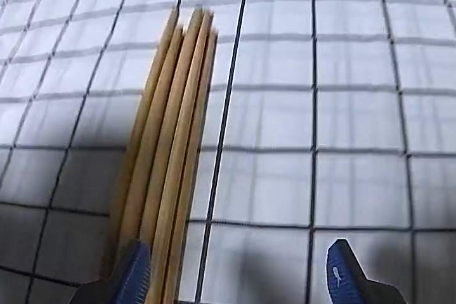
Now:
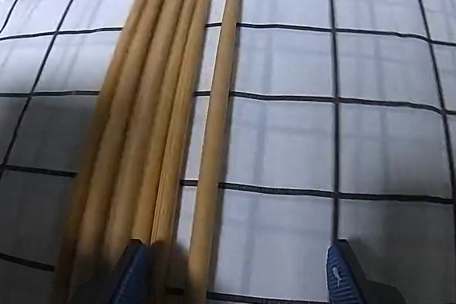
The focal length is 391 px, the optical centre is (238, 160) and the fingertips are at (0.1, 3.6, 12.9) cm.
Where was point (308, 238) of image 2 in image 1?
[289, 263]
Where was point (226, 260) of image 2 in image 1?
[224, 280]
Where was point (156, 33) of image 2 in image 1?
[169, 95]
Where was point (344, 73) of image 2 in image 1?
[321, 126]
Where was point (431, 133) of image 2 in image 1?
[394, 174]
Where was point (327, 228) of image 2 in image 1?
[304, 255]
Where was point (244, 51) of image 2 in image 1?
[240, 109]
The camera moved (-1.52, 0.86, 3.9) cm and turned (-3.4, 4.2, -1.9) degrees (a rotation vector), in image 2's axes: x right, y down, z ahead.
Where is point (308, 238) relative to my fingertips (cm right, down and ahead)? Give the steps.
Match in image 1: (289, 263)
Lens distortion: small
With the camera's turn undone = (289, 263) rotated by (3.4, -4.2, 1.9) degrees = (257, 239)
Shift in x = 257 - 308 = -51 px
Pixels from centre = 257 - 238 = 19 px
Depth = (focal length * move right - pixels from centre * move ahead) / shift = (391 * (-1.52) - 19 * 3.9) / (-51) = (-594.32 - 74.1) / (-51) = -668.42 / (-51) = 13.1 cm
Right of the camera = (x - centre x) * depth / focal length = (308 - 238) * 13.1 / 391 = 2.3 cm
Down from the camera = (y - centre y) * depth / focal length = (238 - 160) * 13.1 / 391 = 2.6 cm
From the fingertips = (right, down, depth) - fingertips = (2.3, 2.6, 13.1) - (0.1, 3.6, 12.9) = (2.2, -1.0, 0.2) cm
Is that point where the fingertips would close? maybe
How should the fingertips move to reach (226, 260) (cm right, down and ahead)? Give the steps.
Match in image 1: (224, 280)
Lens distortion: small
With the camera's turn undone = (224, 280) rotated by (3.4, -4.2, 1.9) degrees = (192, 255)
Shift in x = 192 - 226 = -34 px
Pixels from centre = 192 - 238 = -46 px
Depth = (focal length * move right - pixels from centre * move ahead) / shift = (391 * (-1.52) - (-46) * 3.9) / (-34) = (-594.32 - (-179.4)) / (-34) = -414.92 / (-34) = 12.2 cm
Right of the camera = (x - centre x) * depth / focal length = (226 - 238) * 12.2 / 391 = -0.4 cm
Down from the camera = (y - centre y) * depth / focal length = (260 - 160) * 12.2 / 391 = 3.1 cm
From the fingertips = (right, down, depth) - fingertips = (-0.4, 3.1, 12.2) - (0.1, 3.6, 12.9) = (-0.5, -0.5, -0.7) cm
Is that point where the fingertips would close? yes
